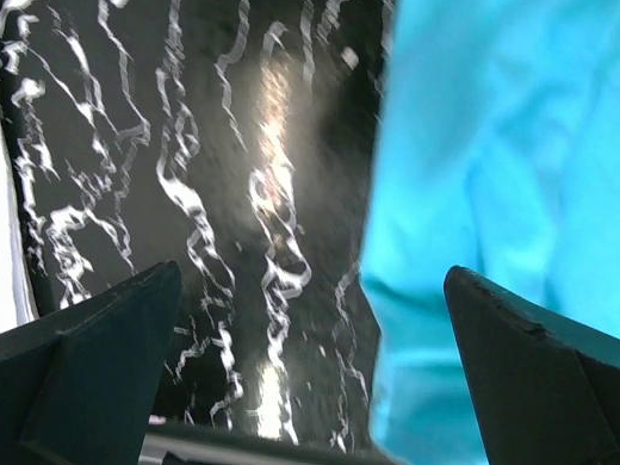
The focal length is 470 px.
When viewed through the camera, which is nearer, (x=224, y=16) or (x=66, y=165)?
(x=224, y=16)

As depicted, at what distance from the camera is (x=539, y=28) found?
0.643ft

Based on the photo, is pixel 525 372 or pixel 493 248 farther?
pixel 493 248

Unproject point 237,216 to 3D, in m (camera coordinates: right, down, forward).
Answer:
(-0.041, -0.009, 0.269)

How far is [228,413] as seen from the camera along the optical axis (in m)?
0.330

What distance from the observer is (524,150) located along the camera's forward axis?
213mm

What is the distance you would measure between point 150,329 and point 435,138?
0.157 metres

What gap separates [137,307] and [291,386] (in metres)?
0.215

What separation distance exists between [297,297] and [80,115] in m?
0.163

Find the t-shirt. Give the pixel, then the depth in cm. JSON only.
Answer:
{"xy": [532, 143], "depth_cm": 21.2}

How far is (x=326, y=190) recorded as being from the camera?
0.254 meters

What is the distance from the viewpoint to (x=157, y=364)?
0.437 feet

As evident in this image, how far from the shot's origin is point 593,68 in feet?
0.661

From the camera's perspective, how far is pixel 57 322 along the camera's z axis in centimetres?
9.5

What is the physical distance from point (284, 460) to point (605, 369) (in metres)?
0.310

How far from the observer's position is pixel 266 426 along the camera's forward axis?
328 millimetres

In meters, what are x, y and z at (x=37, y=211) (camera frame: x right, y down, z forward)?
(-0.170, -0.013, 0.292)

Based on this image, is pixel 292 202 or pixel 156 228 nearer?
pixel 292 202
